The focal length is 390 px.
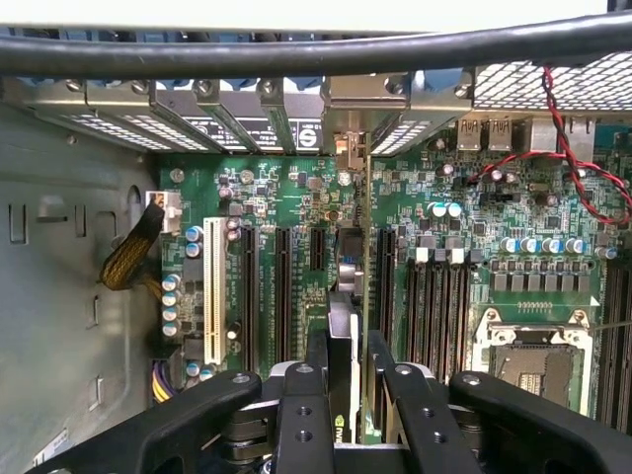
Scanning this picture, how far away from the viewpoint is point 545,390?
243mm

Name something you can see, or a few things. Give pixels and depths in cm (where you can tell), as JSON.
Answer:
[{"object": "gpu", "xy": [346, 287]}, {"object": "motherboard", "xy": [445, 188], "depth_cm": 23.4}]

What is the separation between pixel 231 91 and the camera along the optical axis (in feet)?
0.40

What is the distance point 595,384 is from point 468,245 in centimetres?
12.4

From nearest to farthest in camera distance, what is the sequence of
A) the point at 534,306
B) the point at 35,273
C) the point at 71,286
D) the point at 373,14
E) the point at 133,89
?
the point at 373,14
the point at 133,89
the point at 35,273
the point at 71,286
the point at 534,306

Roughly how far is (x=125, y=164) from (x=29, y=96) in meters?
0.09

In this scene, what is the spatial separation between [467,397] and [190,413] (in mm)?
68

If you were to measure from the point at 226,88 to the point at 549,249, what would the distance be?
207 millimetres

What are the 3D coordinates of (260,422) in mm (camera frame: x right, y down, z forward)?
(-14, 46, 99)

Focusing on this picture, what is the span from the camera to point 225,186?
23.3 centimetres

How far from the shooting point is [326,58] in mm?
84

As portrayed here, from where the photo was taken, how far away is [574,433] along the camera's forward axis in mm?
79

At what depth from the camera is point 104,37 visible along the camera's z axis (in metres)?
0.10

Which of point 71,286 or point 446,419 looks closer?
point 446,419

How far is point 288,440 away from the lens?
0.250 feet

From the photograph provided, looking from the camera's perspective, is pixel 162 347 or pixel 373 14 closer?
pixel 373 14

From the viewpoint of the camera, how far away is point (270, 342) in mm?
239

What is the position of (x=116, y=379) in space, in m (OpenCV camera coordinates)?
(-0.104, 0.072, 0.200)
